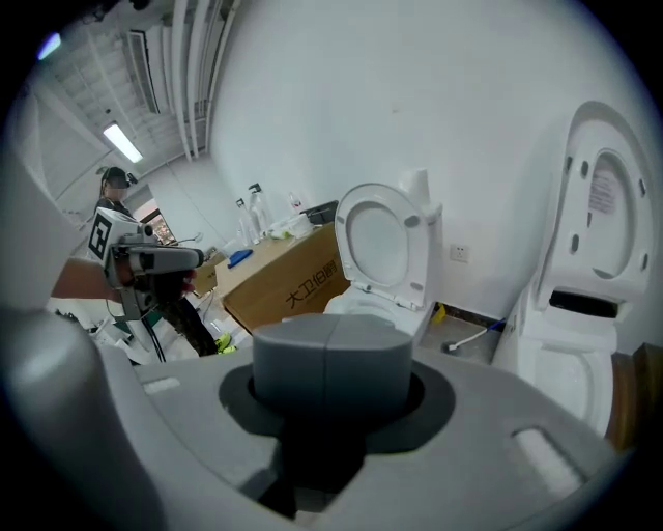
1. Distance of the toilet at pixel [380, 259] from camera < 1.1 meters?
yes
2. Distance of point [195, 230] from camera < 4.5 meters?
yes
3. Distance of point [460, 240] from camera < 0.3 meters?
no
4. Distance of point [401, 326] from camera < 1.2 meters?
yes
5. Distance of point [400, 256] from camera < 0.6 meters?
yes
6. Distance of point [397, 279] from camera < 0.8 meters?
yes
